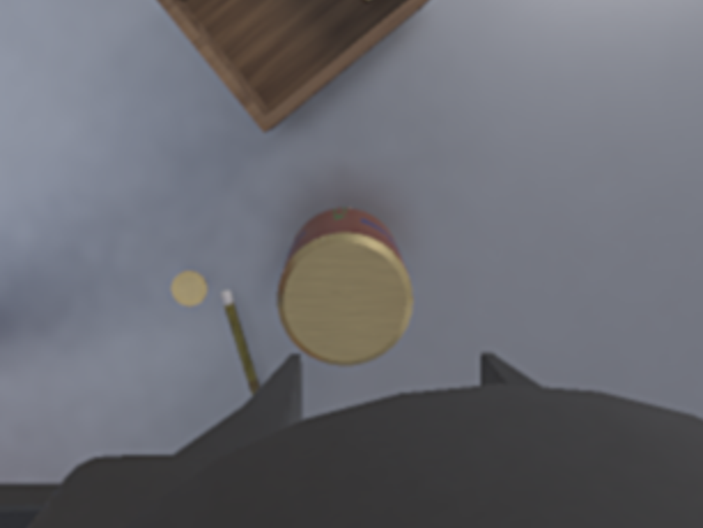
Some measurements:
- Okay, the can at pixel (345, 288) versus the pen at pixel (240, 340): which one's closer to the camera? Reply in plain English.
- The can, I think.
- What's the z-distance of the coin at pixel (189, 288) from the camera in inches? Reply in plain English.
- 21.0 inches or so.
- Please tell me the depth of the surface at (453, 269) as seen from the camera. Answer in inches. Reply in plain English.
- I'd estimate 21.0 inches.
